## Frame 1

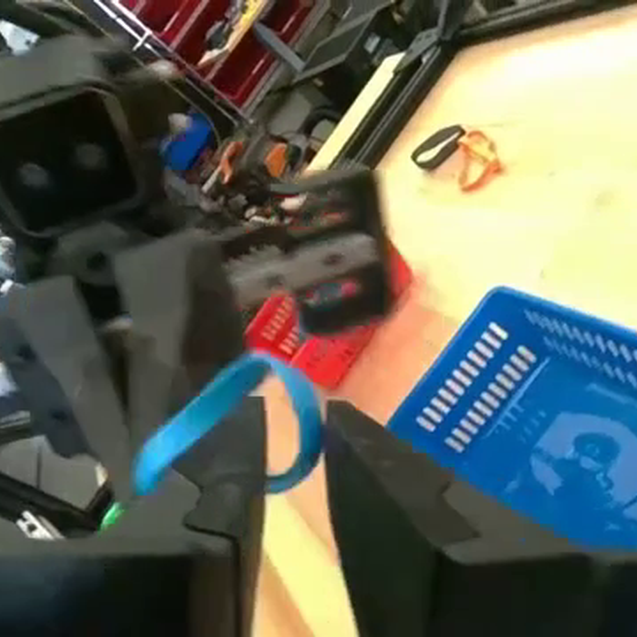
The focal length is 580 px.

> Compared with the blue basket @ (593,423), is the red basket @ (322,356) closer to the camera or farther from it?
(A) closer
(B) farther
B
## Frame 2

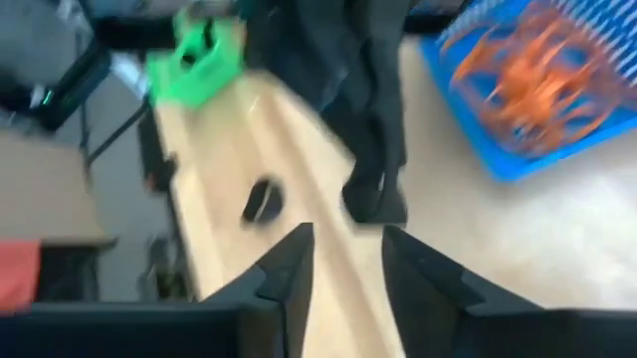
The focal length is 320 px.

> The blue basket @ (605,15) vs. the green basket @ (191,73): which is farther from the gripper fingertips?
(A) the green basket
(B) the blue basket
A
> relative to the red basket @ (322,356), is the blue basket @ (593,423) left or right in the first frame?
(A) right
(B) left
A
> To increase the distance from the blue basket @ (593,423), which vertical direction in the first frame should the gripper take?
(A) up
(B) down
A
